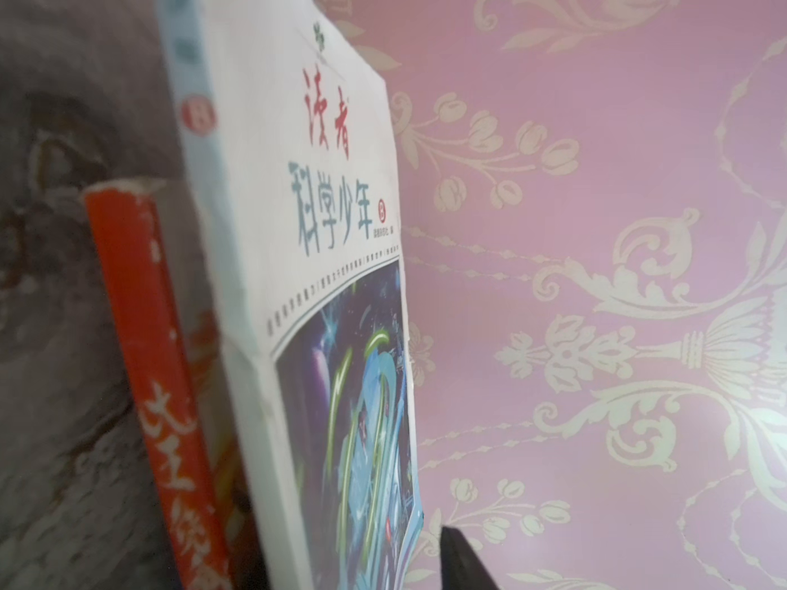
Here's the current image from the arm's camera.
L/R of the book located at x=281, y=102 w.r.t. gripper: Left
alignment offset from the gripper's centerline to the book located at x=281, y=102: 1.8 centimeters left, 9.2 centimeters up
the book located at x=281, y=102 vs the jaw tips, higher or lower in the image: Higher
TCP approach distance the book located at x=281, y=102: 2.4 centimeters
